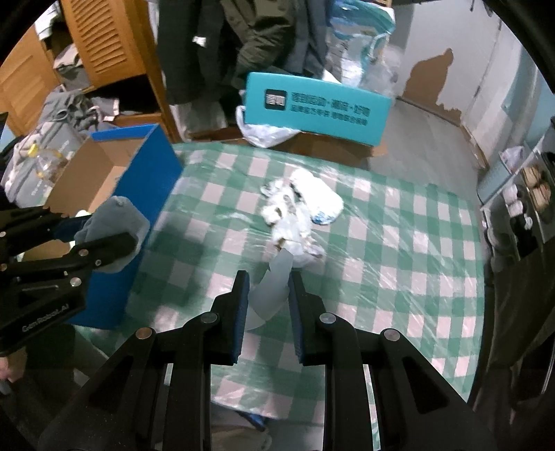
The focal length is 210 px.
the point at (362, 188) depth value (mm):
333
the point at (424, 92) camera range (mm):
1005
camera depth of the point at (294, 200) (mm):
303
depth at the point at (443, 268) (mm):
267
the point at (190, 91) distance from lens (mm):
506
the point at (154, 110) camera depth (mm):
918
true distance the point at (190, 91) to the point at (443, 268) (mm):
736
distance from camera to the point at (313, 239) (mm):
312
